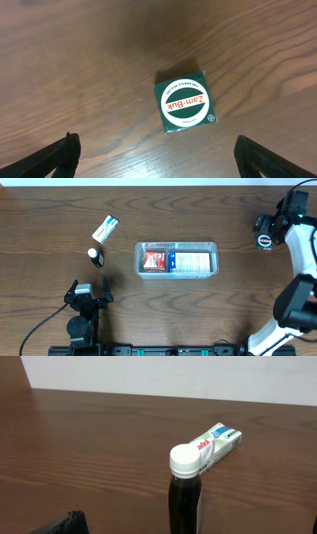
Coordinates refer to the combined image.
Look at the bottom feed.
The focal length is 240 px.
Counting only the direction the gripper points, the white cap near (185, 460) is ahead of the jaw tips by 12.2 centimetres.
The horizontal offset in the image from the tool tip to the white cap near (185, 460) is 0.8 centimetres left.
